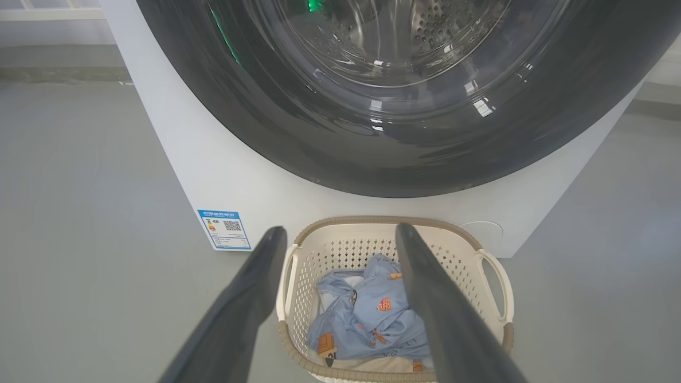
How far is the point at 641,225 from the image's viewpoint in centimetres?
59.6

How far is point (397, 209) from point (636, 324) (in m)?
0.454

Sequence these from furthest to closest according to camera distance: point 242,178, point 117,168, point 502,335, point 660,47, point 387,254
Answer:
1. point 117,168
2. point 387,254
3. point 242,178
4. point 502,335
5. point 660,47

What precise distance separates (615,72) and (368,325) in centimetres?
38.6

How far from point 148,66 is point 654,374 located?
0.797 meters

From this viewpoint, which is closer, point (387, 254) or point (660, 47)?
point (660, 47)

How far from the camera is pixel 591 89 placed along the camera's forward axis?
24.8 cm

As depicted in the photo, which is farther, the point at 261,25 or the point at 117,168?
the point at 117,168

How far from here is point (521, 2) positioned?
25.4 centimetres

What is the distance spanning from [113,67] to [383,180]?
1.066m

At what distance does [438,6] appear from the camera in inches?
10.87

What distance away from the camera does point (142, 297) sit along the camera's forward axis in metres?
0.483

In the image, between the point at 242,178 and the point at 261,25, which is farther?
the point at 242,178

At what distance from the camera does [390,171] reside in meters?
0.329

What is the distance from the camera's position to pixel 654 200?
64.9 centimetres

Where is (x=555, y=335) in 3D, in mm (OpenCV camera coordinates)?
(342, 230, 441)

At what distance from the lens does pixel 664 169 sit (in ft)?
2.404

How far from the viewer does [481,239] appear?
1.613ft

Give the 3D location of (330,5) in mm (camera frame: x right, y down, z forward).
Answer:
(-10, -188, 280)

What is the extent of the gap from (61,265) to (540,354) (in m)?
0.831

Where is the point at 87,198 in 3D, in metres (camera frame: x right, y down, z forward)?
(-0.562, 0.015, 0.630)

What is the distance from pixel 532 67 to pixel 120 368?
0.643 metres

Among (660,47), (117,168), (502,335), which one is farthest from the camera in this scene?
(117,168)
